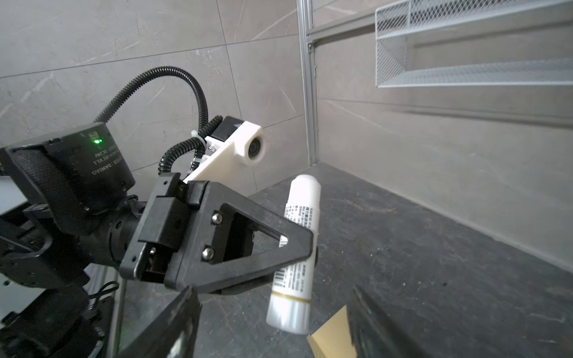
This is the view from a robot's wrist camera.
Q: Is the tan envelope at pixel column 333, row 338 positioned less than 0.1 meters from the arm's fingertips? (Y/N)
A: N
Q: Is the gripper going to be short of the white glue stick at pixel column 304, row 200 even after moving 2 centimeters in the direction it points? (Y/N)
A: Y
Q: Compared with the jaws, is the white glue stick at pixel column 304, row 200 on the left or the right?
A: Right
